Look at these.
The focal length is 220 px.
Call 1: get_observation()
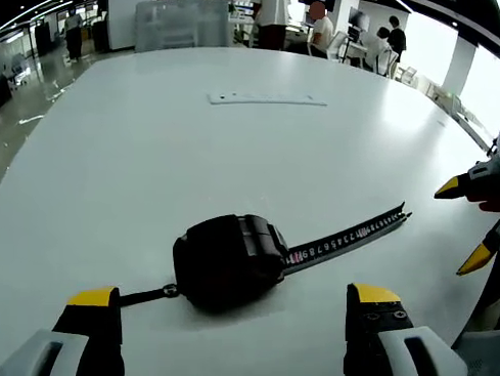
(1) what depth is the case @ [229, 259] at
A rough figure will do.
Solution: Roughly 0.13 meters.
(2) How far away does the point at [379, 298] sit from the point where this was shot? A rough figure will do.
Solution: I'd say 0.08 meters.
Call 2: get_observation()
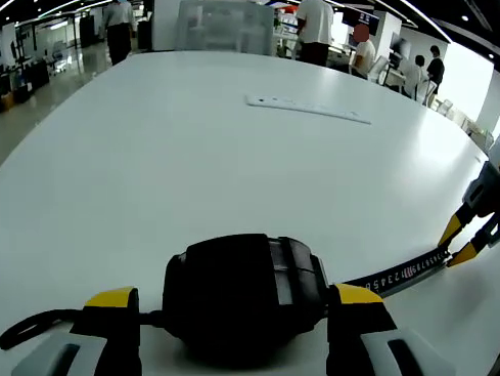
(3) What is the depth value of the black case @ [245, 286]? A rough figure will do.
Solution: I'd say 0.07 meters.
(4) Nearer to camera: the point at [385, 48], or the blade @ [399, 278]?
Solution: Going with the blade @ [399, 278].
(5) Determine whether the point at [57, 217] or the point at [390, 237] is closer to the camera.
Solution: That's the point at [57, 217].
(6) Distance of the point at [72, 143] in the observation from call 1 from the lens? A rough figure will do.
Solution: It's roughly 0.28 meters from the lens.
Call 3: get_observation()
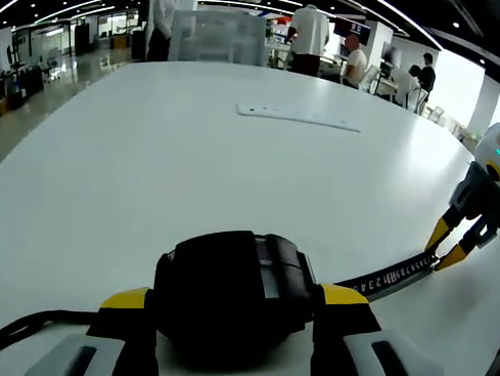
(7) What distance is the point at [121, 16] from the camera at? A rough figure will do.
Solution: Depth: 3.45 meters.
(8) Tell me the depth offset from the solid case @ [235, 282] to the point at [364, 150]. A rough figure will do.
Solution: Something like 0.29 meters.
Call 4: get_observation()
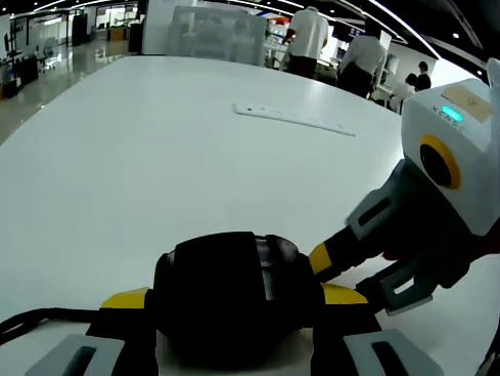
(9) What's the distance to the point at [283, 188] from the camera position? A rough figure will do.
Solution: It's about 0.25 meters away.
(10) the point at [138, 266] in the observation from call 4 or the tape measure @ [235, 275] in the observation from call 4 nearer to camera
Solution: That's the tape measure @ [235, 275] in the observation from call 4.
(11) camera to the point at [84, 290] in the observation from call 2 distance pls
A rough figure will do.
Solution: The depth is 0.12 meters.
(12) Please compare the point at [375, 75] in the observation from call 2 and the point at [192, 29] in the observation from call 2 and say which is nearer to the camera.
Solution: The point at [192, 29] in the observation from call 2 is nearer.
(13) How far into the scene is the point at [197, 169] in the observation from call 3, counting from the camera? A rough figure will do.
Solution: Approximately 0.24 meters.
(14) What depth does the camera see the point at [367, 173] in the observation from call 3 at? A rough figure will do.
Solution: 0.30 meters, roughly.
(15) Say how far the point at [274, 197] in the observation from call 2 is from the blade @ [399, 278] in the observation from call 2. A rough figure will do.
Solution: It's about 0.15 meters.
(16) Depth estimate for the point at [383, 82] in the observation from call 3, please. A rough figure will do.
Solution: I'd say 2.86 meters.
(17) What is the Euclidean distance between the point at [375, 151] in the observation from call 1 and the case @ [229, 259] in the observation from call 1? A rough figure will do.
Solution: Estimated: 0.38 meters.
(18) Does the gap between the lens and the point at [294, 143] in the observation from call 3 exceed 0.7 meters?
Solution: No.
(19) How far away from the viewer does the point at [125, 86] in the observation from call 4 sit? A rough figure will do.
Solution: I'd say 0.38 meters.
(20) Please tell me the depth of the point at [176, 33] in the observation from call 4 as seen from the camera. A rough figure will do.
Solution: It's roughly 0.80 meters from the lens.
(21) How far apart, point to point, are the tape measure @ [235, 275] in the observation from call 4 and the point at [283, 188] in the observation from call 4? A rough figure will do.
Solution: I get 0.18 meters.
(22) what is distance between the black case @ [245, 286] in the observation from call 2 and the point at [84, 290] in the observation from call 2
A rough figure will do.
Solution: About 0.14 meters.
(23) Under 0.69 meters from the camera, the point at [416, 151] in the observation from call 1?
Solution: Yes.
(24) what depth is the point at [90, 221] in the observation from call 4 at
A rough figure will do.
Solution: It's 0.15 meters away.
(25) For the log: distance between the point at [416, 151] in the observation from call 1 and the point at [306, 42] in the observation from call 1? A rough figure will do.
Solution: It's about 3.12 meters.
